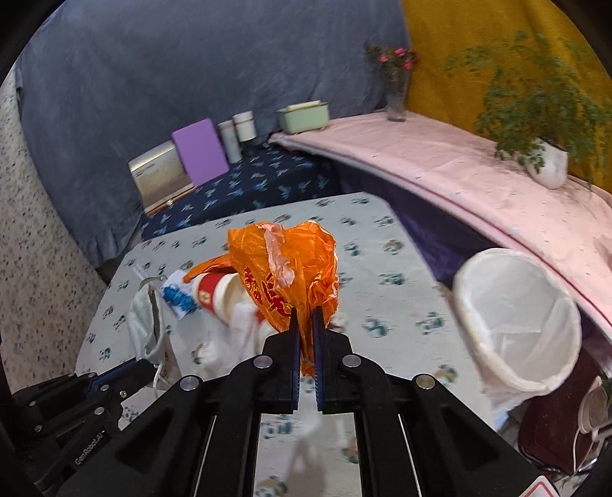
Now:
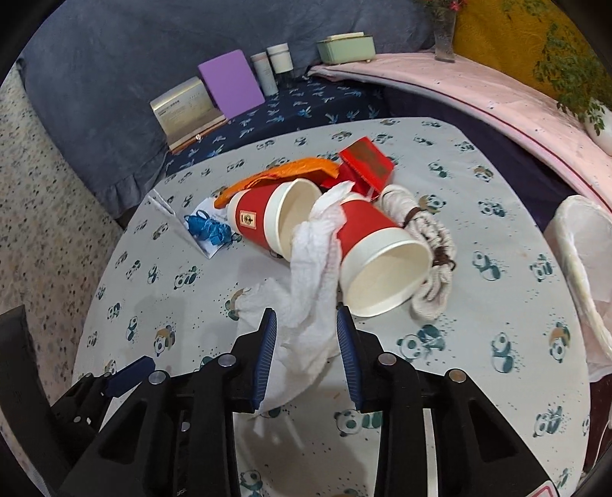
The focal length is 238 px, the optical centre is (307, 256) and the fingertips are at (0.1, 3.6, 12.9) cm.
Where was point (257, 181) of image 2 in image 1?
[211, 268]
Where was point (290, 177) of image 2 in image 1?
[232, 268]
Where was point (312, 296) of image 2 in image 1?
[241, 350]
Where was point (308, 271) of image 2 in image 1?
[239, 334]
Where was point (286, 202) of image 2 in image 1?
[228, 288]
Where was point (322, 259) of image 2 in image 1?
[246, 328]
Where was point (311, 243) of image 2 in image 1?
[238, 317]
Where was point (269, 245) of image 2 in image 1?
[218, 316]
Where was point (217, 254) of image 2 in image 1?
[185, 317]
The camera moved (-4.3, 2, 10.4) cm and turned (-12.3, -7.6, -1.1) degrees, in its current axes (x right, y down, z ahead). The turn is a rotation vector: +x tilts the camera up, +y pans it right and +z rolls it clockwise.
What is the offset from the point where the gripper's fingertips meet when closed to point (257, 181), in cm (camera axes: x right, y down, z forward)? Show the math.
Same point in image 1: (211, 268)
Lens distortion: too large to triangulate
Depth ≈ 23.2 cm
Right of the camera ≈ -5.1 cm
Down from the camera ≈ -7.8 cm
Offset = (right, down, depth) - fingertips = (-5.1, -7.8, 23.2) - (0.1, 3.6, 12.9) = (-5.2, -11.4, 10.3) cm
Is that point where the fingertips would close? no
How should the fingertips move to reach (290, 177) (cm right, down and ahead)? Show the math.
Same point in image 1: (232, 268)
Lens distortion: too large to triangulate
Depth ≈ 22.3 cm
Right of the camera ≈ -1.6 cm
Down from the camera ≈ -7.8 cm
Offset = (right, down, depth) - fingertips = (-1.6, -7.8, 22.3) - (0.1, 3.6, 12.9) = (-1.7, -11.4, 9.4) cm
Is that point where the fingertips would close? no
